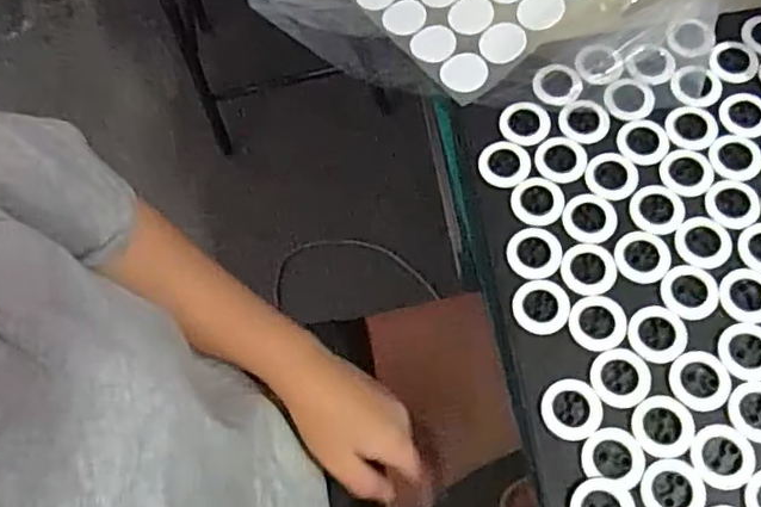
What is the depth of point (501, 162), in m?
0.375
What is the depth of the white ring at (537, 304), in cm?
34.7
